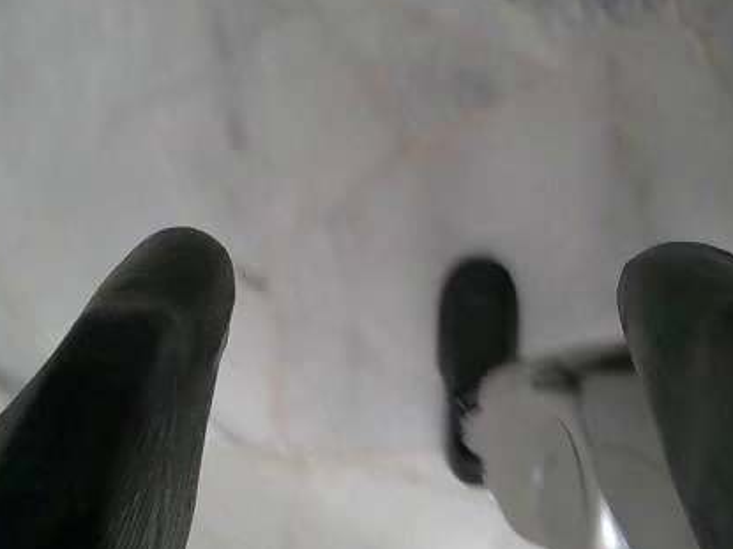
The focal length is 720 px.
What's nearer the camera in this picture, the spot at (447, 127) or the spot at (597, 421)?
[A] the spot at (597, 421)
[B] the spot at (447, 127)
-> A
